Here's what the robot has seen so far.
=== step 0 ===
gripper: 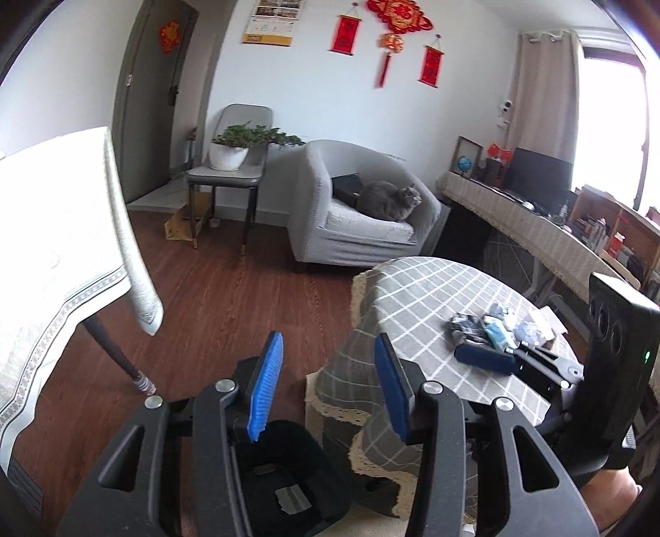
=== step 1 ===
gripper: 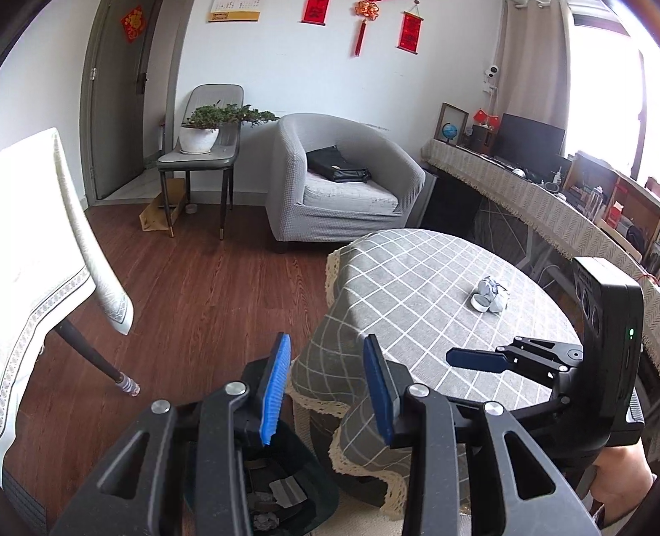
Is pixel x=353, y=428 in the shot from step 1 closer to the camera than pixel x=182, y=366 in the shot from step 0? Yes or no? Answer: yes
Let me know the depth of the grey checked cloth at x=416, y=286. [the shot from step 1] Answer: ~35.0 centimetres
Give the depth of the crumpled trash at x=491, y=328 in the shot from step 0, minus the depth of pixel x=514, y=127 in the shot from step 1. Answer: -94.3 centimetres
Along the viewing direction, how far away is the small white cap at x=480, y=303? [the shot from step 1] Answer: ~33.9 centimetres
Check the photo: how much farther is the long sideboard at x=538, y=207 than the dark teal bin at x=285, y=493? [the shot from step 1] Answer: ~40.9 centimetres
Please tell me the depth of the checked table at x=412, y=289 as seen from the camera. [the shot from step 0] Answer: ~40.6 centimetres
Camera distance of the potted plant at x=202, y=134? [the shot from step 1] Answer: ~105.6 centimetres
